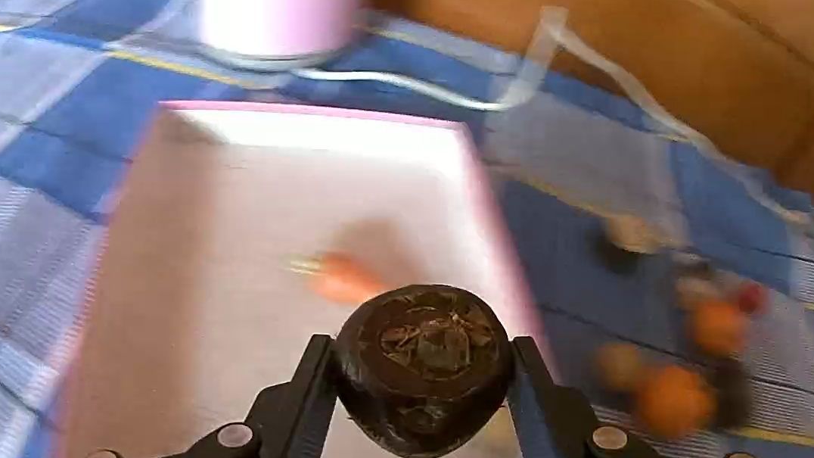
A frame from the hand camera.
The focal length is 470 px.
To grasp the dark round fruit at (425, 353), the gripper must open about 0.040 meters.
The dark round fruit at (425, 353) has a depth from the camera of 0.098 meters.
